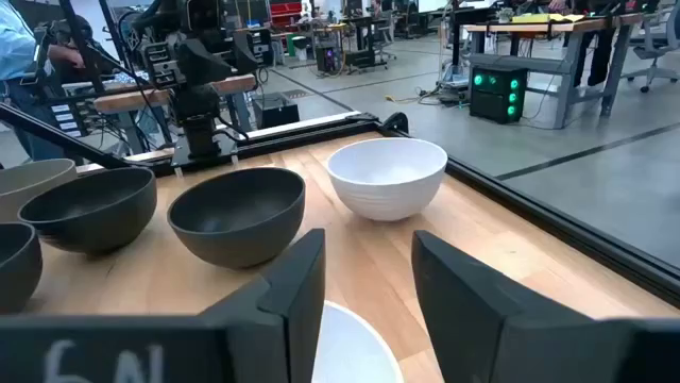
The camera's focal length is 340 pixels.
Q: Relative to the dark bowl located at (19, 261), is the black bowl located at (235, 217) on the left or the right in the image?
A: right
Q: To avoid the dark bowl located at (19, 261), does the gripper need to move down or up in the image?
A: up
